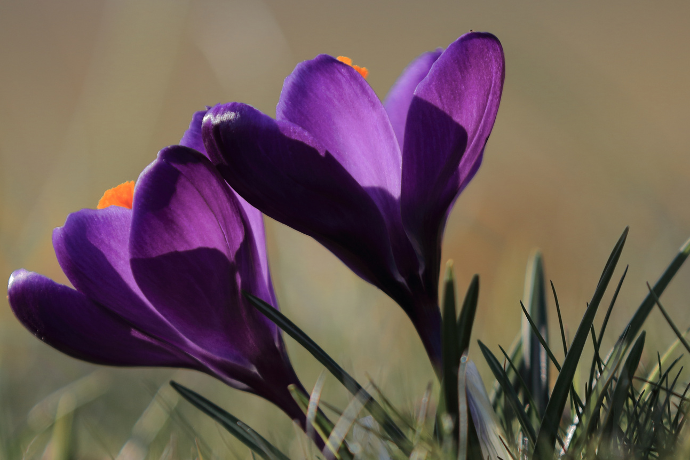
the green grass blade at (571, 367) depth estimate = 0.157 meters
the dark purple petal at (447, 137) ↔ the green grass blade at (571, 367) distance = 0.041 meters
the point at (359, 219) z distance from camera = 0.158 meters
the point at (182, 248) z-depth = 0.159 meters
